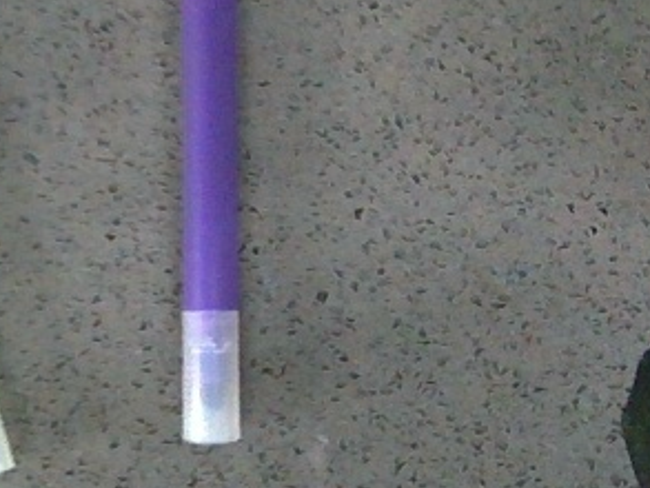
Could you estimate how far the spot at pixel [72, 415] is from the camera? (Unit: cm) Digits only. Answer: 24.2
Could you estimate how far the spot at pixel [245, 94] is from the camera? (Unit: cm) Digits only. Answer: 25.2
Could you estimate how far the spot at pixel [455, 5] is from the camera? (Unit: cm) Digits only. Answer: 25.9
Could you estimate how far the spot at pixel [378, 400] is from the camera? (Unit: cm) Digits only. Answer: 24.9
